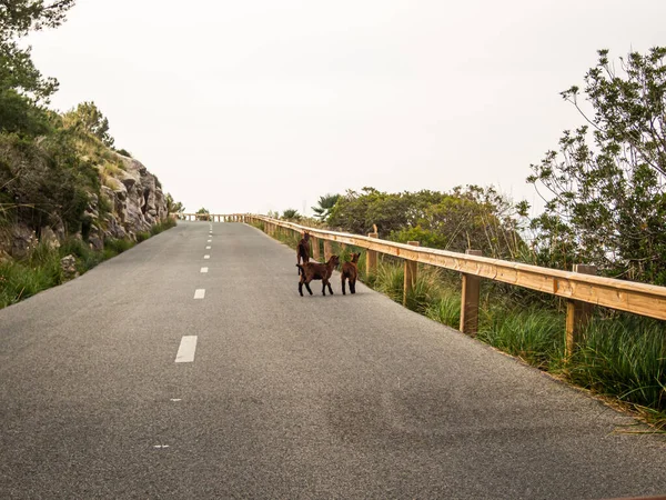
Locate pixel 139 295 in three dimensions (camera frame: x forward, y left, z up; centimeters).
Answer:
(1321, 370, -86)

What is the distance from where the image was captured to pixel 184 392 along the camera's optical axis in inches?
239

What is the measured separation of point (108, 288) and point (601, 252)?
9.67 meters

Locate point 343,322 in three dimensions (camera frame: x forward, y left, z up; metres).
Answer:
(9.88, -0.15, -1.04)

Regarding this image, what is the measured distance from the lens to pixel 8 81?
2545 centimetres

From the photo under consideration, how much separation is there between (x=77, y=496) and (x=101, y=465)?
47 cm

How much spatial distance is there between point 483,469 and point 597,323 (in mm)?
3745

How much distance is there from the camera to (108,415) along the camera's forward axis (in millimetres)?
5426

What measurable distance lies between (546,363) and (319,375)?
2.53 meters

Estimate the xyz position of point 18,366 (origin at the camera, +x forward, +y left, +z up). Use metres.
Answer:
(7.19, 3.27, -1.21)

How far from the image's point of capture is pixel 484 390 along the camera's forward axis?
612cm

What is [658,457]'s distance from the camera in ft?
14.6

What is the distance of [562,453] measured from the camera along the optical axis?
14.8 ft

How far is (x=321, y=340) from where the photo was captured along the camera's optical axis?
27.9ft

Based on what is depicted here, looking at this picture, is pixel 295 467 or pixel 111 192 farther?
pixel 111 192

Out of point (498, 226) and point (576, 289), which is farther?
point (498, 226)

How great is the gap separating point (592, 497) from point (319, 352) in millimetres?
4263

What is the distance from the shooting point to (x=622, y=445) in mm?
4680

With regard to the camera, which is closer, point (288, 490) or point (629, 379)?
point (288, 490)

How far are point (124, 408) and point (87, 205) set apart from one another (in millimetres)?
18605

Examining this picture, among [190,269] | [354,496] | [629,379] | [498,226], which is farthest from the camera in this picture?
[190,269]

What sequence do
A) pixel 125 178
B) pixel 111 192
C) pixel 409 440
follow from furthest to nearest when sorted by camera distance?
pixel 125 178 > pixel 111 192 > pixel 409 440

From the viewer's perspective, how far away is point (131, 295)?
1323cm
